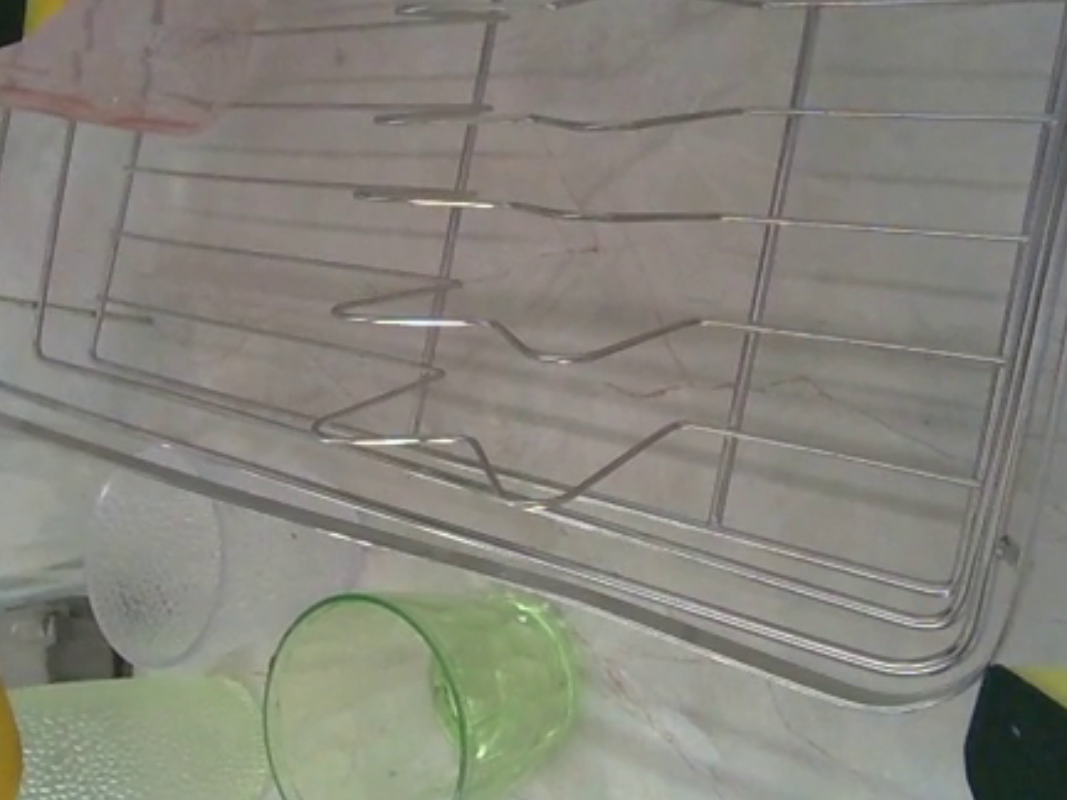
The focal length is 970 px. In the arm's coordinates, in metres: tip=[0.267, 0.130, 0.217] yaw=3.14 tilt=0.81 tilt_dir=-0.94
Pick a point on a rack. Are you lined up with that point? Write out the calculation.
Rack: at (618, 262)
Spot straight below the gripper: (877, 588)
Offset right in the image: about -0.077 m
Offset up in the image: about 0.102 m
Image right, in the arm's axes = (cos(yaw), sin(yaw)) = (cos(3.14), sin(3.14)) = (-1.000, 0.002)
Image up, in the arm's axes = (-sin(yaw), cos(yaw)) = (-0.002, -1.000)
Move = offset right * image right + offset up * image up = -0.077 * (-1.000, 0.002) + 0.102 * (-0.002, -1.000) = (0.077, -0.102) m
New position = tip + move = (0.267, 0.130) + (0.077, -0.102) = (0.344, 0.028) m
Distance to move = sqrt(0.077^2 + (-0.102)^2) = 0.128 m
Lined up (within 0.02 m)? 0.128 >= 0.02, so no
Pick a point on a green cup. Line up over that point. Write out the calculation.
Green cup: at (408, 707)
Spot straight below the gripper: (877, 588)
Offset right in the image: about -0.161 m
Offset up in the image: about -0.046 m
Image right, in the arm's axes = (cos(yaw), sin(yaw)) = (cos(3.14), sin(3.14)) = (-1.000, 0.002)
Image up, in the arm's axes = (-sin(yaw), cos(yaw)) = (-0.002, -1.000)
Move = offset right * image right + offset up * image up = -0.161 * (-1.000, 0.002) + (-0.046) * (-0.002, -1.000) = (0.161, 0.046) m
New position = tip + move = (0.267, 0.130) + (0.161, 0.046) = (0.428, 0.176) m
Distance to move = sqrt(0.161^2 + 0.046^2) = 0.167 m
Lined up already (within 0.02 m)? 0.167 >= 0.02, so no
